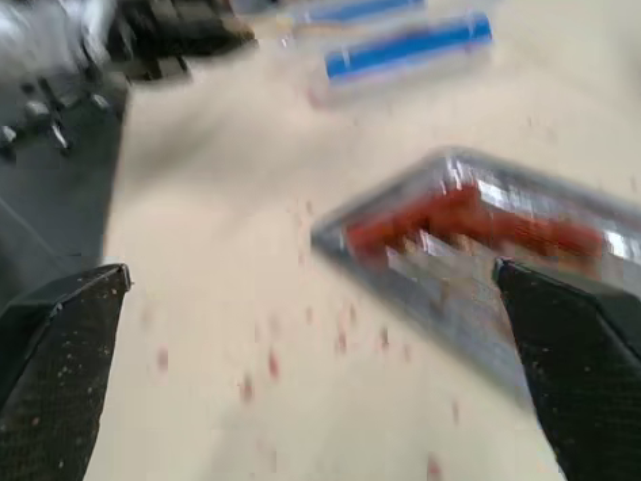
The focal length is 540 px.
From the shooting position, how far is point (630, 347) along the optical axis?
6.9 centimetres

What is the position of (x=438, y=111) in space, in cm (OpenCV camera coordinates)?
(9.8, -10.9, 45.5)

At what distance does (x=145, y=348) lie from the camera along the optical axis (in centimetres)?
29.2

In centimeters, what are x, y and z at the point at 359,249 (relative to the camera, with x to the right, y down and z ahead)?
(2.2, 0.5, 31.2)

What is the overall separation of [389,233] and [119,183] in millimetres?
268

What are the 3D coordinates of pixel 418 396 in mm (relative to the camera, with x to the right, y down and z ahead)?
(42, 68, 238)

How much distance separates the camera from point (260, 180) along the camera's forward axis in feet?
1.364

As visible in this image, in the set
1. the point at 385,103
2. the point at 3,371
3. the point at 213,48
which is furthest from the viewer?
the point at 385,103

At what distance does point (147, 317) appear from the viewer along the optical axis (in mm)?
313

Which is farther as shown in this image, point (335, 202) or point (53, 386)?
point (335, 202)

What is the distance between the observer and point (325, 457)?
22.3 cm

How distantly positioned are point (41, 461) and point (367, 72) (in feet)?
1.431

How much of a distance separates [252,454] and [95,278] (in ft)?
0.540

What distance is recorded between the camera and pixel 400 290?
286 mm

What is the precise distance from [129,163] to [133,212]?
8.7cm

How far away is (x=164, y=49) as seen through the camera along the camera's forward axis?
0.368 m

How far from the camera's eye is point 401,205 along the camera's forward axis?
0.339 m

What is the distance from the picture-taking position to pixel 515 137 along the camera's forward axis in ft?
1.300

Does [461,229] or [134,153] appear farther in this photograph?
[134,153]

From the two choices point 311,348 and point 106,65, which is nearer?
point 311,348

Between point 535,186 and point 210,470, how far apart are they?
0.815 feet

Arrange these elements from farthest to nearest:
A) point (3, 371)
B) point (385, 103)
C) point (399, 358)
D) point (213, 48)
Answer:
point (385, 103) > point (213, 48) > point (399, 358) > point (3, 371)

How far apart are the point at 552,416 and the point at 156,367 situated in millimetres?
232
